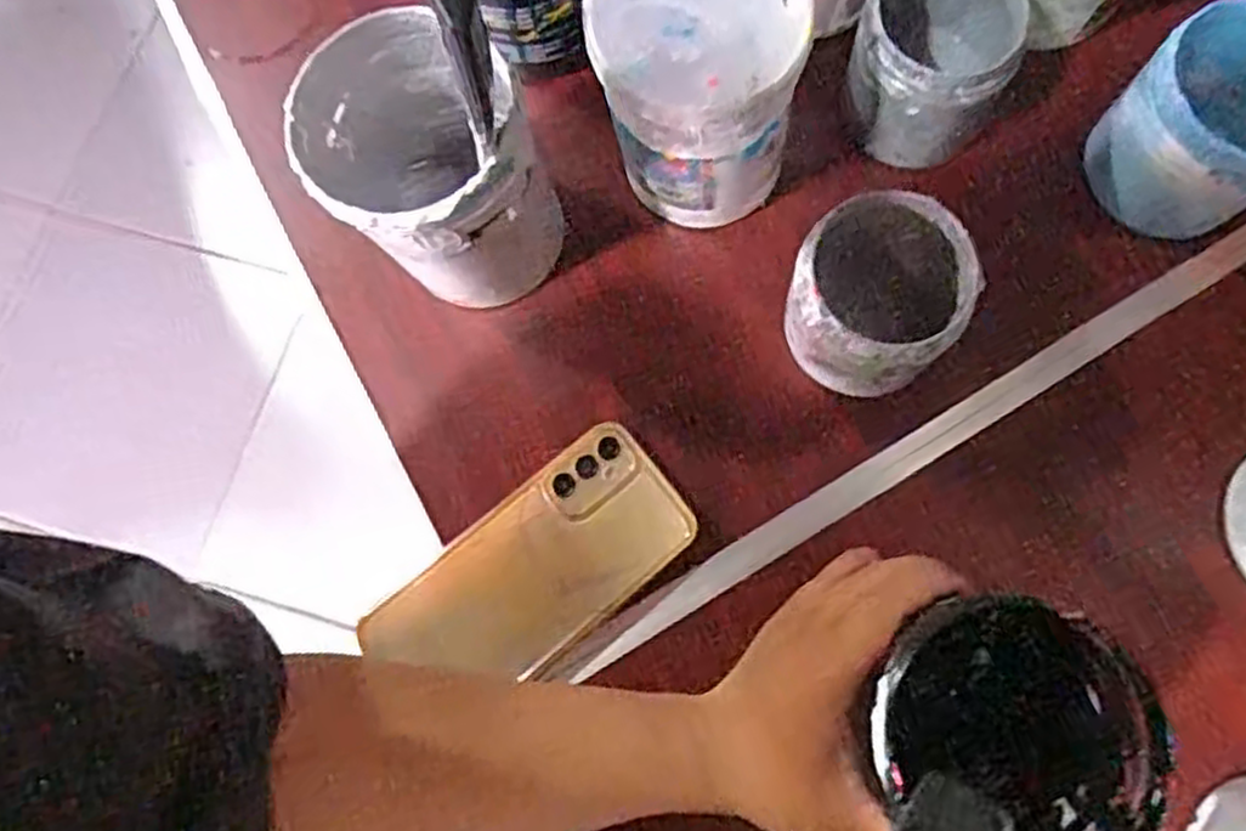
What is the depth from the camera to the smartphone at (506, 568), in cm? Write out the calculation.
Opposite edges: (363, 655), (632, 435)
Physical span parallel to the image plane: about 17.4 cm
Apparent span = sqrt((632 - 363)^2 + (655 - 435)^2) = 348 px
Focal length: about 890 px
Distance from the camera = focal length * physical span / apparent span = 890 * 17.4 / 348 = 44.5 cm
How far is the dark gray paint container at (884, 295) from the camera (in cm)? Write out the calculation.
Opposite edges: (884, 190), (884, 397)
Physical span parallel to the image plane: about 10.4 cm
Apparent span = 397 - 190 = 207 px
Distance from the camera = focal length * physical span / apparent span = 890 * 10.4 / 207 = 44.7 cm
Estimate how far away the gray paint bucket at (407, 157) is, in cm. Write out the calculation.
Opposite edges: (307, 57), (561, 255)
Physical span parallel to the image plane: about 16.0 cm
Apparent span = sqrt((561 - 307)^2 + (255 - 57)^2) = 322 px
Distance from the camera = focal length * physical span / apparent span = 890 * 16.0 / 322 = 44.2 cm
